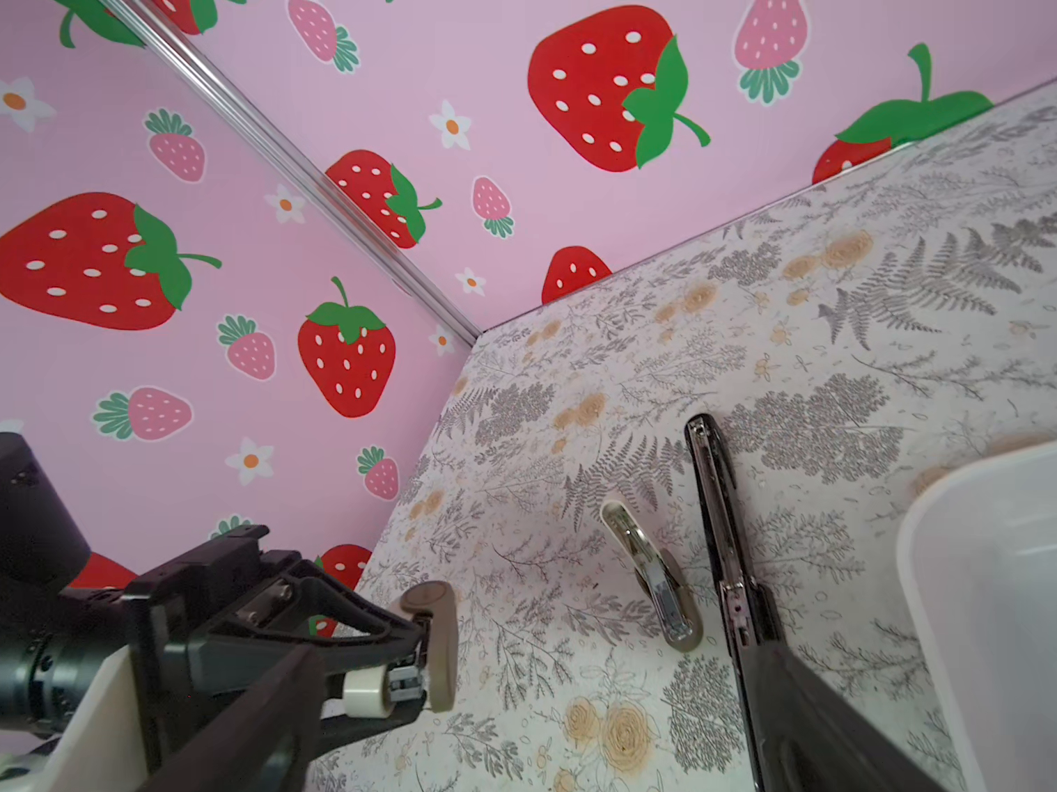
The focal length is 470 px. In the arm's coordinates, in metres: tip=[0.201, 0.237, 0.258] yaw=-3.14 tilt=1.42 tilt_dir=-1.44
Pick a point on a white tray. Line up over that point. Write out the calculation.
White tray: pixel (1055, 549)
Going straight down, the gripper lands: below the picture
Offset right in the picture ≈ 0.135 m
Offset up in the picture ≈ 0.094 m
Picture right, in the arm's axes = (cos(yaw), sin(yaw)) = (cos(-3.14), sin(-3.14)) = (-1.000, -0.002)
Picture up, in the arm's axes = (-sin(yaw), cos(yaw)) = (0.002, -1.000)
Move = offset right · picture right + offset up · picture up = 0.135 · (-1.000, -0.002) + 0.094 · (0.002, -1.000) = (-0.135, -0.094) m
New position = tip + move = (0.201, 0.237) + (-0.135, -0.094) = (0.066, 0.143) m
Length of the move = √((-0.135)² + (-0.094)²) = 0.165 m
Lined up before moving (within 0.02 m)? 0.165 ≥ 0.02, so no
